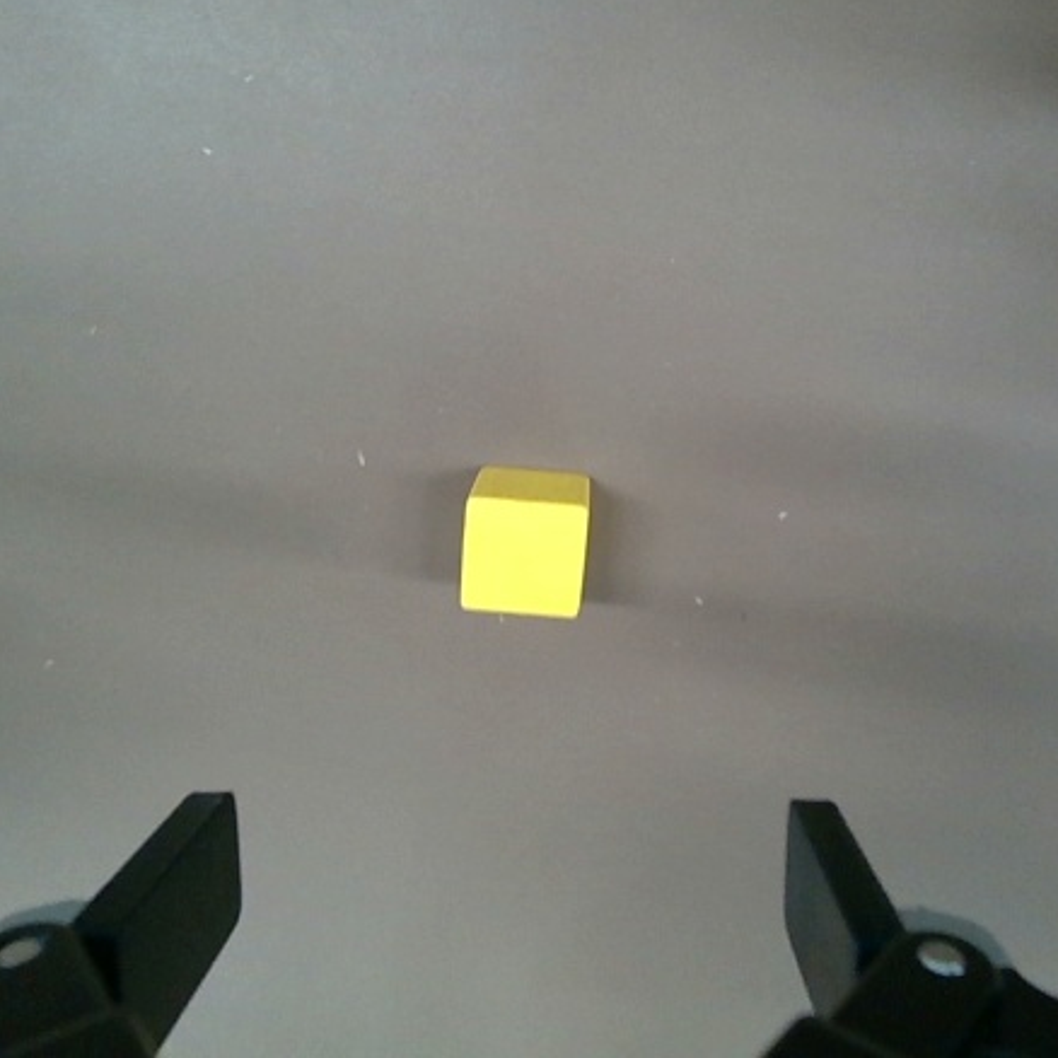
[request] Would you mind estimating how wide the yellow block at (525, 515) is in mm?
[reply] 49
